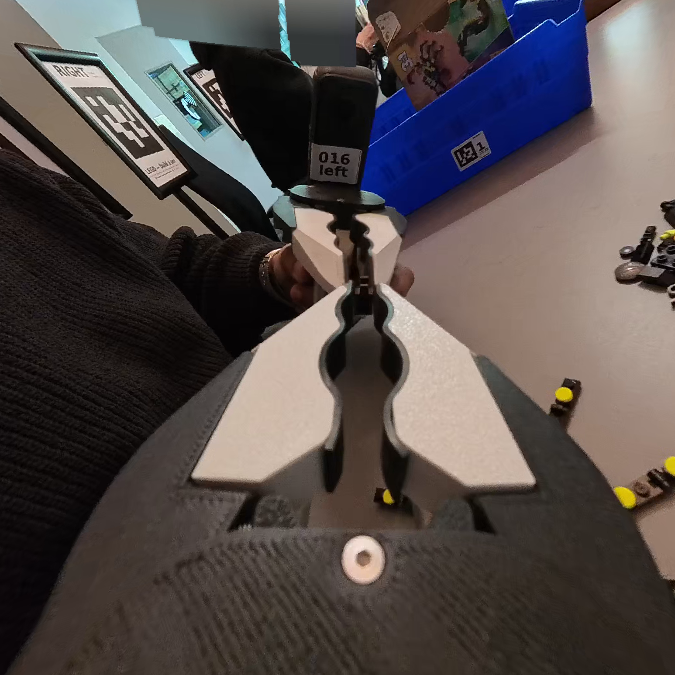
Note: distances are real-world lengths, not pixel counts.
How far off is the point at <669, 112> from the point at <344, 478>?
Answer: ~408mm
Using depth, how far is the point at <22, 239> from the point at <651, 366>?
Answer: Straight line: 409mm.
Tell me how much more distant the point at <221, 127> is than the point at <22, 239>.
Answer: 4058mm, approximately.
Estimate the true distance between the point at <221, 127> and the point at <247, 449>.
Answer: Close to 5188mm.
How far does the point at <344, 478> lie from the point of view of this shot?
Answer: The camera is 251mm from the point at <344, 478>.
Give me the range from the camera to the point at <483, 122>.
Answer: Its depth is about 368mm.
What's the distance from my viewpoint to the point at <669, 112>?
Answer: Around 271mm.
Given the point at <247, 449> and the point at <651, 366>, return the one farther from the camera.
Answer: The point at <651, 366> is farther.
